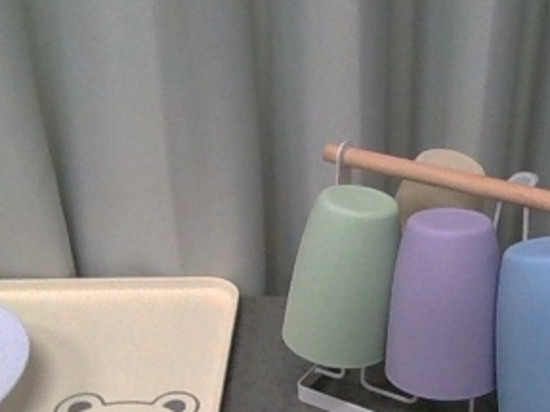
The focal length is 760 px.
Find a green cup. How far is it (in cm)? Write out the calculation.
Position in the image: (335, 327)
Endpoints: (330, 367), (353, 185)
Size in pixels = √((353 - 330)² + (367 - 185)²) = 183 px
Actual size ≈ 12.2 cm
Depth = focal length × actual size / size in pixels = 760 × 12.2 / 183 = 50.7 cm
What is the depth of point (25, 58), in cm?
60.5
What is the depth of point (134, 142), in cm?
63.7
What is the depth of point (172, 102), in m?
0.613
